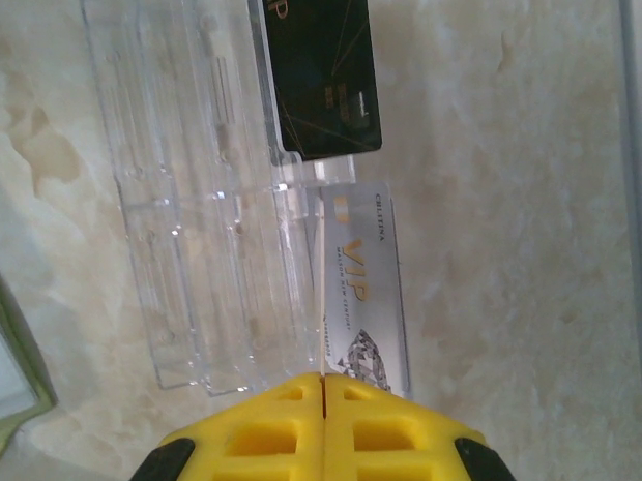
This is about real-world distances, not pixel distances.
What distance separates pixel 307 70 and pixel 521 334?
285 millimetres

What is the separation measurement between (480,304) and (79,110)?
30.0 centimetres

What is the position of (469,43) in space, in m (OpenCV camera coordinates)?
(0.107, -0.141, 0.291)

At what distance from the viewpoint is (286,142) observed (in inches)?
6.83

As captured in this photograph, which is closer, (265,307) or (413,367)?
(265,307)

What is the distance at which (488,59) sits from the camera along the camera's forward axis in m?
0.298

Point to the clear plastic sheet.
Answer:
(184, 197)

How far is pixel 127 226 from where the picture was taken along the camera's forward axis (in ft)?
0.752

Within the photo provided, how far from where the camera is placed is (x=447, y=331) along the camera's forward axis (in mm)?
311

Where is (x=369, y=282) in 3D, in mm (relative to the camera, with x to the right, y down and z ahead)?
(20, 17, 166)

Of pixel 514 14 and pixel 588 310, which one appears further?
pixel 588 310

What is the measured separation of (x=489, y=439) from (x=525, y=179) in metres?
0.216

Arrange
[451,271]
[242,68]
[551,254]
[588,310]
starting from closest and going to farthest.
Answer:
1. [242,68]
2. [451,271]
3. [551,254]
4. [588,310]

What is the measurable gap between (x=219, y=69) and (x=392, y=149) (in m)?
0.123

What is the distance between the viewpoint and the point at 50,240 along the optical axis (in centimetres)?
21.7

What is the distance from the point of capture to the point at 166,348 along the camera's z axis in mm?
243

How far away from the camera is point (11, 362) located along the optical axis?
0.208 m

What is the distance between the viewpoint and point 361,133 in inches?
6.26
